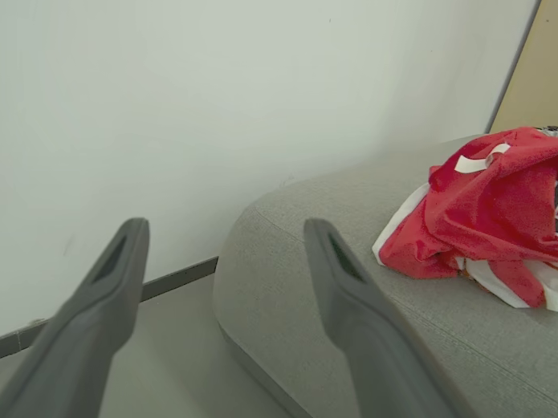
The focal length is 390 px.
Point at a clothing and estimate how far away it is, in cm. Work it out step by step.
Pixel: (489, 222)
Endpoints: (484, 287), (530, 127)
Apparent span = √((530 - 484)² + (287 - 127)²) = 166 px
Physical span ≈ 18.2 cm
Depth = focal length · physical span / apparent span = 390 · 18.2 / 166 = 42.8 cm
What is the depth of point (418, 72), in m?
1.280
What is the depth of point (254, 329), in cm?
60.8
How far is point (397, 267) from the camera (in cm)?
46.2
